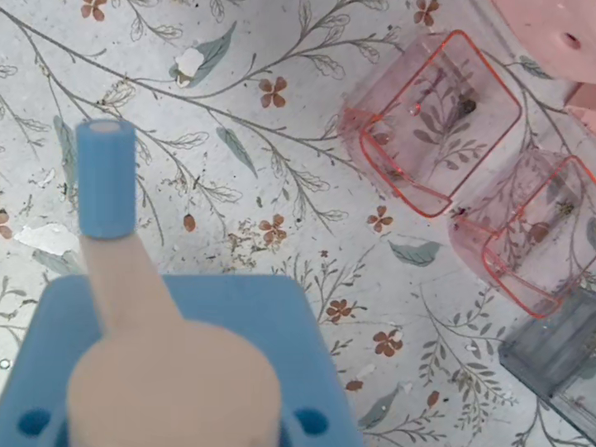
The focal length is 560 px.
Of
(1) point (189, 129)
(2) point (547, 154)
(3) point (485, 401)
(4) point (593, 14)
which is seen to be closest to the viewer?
(4) point (593, 14)

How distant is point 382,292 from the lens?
306mm

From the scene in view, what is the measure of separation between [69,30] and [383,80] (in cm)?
14.1

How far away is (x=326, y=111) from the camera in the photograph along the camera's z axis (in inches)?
10.42

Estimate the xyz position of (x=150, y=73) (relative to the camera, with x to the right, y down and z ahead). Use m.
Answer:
(-0.066, -0.062, 0.234)

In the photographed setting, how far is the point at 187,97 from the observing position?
0.794 ft

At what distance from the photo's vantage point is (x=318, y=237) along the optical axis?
0.284 metres

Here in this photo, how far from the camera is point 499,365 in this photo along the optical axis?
344 millimetres

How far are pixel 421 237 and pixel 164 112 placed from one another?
0.475ft

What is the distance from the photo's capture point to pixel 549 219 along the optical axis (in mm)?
321

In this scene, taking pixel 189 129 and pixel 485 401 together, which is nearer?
pixel 189 129

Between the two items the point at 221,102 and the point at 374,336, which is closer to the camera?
the point at 221,102

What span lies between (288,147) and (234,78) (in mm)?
40

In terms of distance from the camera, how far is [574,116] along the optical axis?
0.305 meters

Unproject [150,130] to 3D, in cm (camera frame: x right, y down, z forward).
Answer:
(-6.8, -3.9, 24.1)

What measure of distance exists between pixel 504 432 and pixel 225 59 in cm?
26.6

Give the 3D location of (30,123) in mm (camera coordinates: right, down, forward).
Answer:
(-117, -41, 224)

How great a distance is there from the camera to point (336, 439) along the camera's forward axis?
3.21 inches

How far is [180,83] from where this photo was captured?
0.784 feet

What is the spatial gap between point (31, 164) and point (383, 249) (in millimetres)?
177

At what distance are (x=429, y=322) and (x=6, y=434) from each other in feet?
0.893

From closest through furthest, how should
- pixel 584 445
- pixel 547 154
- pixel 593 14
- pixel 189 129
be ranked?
pixel 593 14 < pixel 189 129 < pixel 547 154 < pixel 584 445
